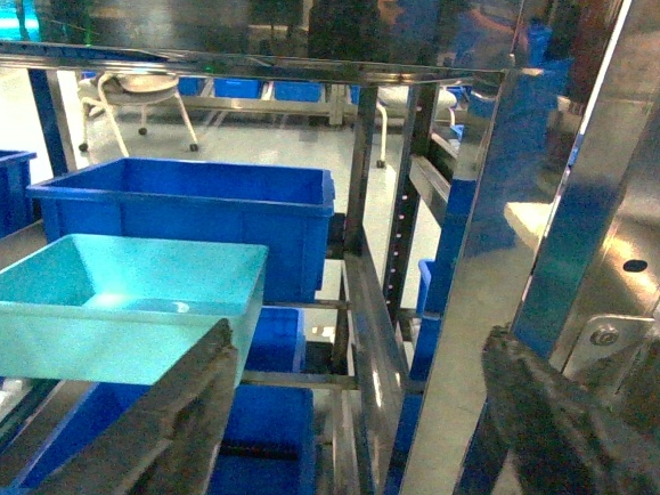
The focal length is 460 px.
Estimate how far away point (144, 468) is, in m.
0.061
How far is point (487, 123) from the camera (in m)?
0.176
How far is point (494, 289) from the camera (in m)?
0.213
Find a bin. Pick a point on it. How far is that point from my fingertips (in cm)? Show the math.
Where the fingertips would meet: at (358, 333), depth ≈ 10.1 cm
Bin: at (187, 186), depth ≈ 101.3 cm
Ahead = object depth - fingertip depth = 101.3 - 10.1 = 91.2 cm
Right of the fingertips ≈ -29.7 cm
Down from the fingertips ≈ -11.8 cm
Total distance = √(ahead² + right² + down²) = √(91.2² + (-29.7)² + (-11.8)²) = 96.6 cm
